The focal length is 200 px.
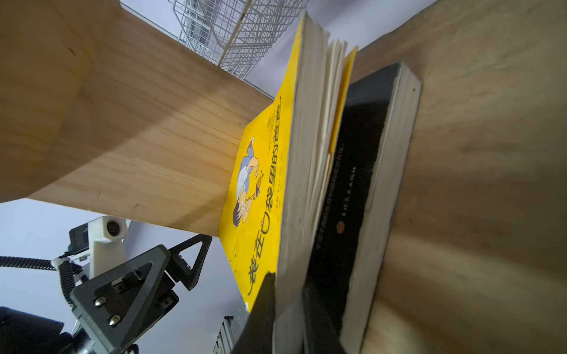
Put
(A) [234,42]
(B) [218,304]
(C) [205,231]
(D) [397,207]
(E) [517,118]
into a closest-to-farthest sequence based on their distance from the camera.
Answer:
(E) [517,118]
(D) [397,207]
(A) [234,42]
(C) [205,231]
(B) [218,304]

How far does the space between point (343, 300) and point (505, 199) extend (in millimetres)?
72

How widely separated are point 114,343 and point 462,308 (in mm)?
247

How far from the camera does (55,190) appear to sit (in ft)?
0.623

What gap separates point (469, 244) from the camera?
0.075m

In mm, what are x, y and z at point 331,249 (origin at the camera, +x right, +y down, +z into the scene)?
(24, 39, 105)

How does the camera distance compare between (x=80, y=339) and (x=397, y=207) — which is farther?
(x=80, y=339)

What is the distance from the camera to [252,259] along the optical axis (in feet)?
0.376

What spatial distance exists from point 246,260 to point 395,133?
0.359 ft

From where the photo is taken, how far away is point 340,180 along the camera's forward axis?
0.113 m

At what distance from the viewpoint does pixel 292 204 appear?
8.0 cm

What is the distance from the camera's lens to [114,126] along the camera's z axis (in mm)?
211

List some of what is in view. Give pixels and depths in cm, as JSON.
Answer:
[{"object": "black book", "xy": [368, 183], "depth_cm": 9.7}]

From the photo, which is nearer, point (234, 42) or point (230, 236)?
point (230, 236)

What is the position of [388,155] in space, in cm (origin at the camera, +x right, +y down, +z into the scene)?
(5.1, -0.7, 10.0)

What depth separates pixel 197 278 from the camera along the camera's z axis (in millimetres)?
294

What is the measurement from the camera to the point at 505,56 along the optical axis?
0.083 m
